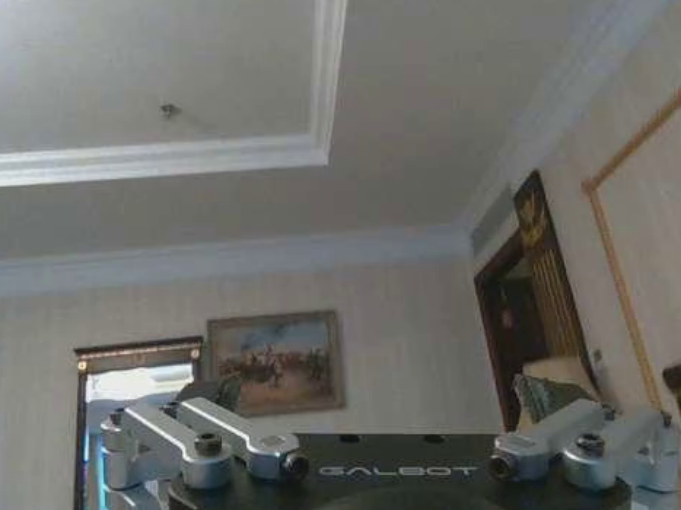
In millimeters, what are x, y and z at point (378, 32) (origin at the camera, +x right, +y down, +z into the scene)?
(143, -838, 2138)

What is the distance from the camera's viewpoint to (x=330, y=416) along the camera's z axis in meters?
3.459

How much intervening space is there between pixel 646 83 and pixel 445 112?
0.930m

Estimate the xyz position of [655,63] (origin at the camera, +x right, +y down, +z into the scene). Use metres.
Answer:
(1.068, -0.652, 1.900)

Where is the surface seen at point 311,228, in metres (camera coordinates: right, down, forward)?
(-0.189, -0.176, 3.713)

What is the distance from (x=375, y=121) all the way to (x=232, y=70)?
2.280 ft

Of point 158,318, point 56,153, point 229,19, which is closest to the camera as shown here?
point 229,19

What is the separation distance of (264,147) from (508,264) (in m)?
1.578

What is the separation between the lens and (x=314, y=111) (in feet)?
8.934

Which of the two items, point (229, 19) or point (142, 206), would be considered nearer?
point (229, 19)

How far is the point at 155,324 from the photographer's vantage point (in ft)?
11.732

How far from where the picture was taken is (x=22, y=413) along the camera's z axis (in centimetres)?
332.2

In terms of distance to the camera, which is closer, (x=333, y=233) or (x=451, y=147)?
(x=451, y=147)

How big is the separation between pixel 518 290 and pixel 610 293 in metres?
1.328

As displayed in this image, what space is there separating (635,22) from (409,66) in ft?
2.756

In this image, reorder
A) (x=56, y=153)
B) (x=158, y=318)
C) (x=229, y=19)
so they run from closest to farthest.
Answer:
1. (x=229, y=19)
2. (x=56, y=153)
3. (x=158, y=318)

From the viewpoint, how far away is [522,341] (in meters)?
3.557

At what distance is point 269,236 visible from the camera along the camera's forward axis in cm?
375.1

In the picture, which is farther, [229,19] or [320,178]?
[320,178]

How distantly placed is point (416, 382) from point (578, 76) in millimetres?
2033

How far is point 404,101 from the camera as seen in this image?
255.7 centimetres

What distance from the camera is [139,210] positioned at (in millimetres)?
3173

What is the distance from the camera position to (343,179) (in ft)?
10.360
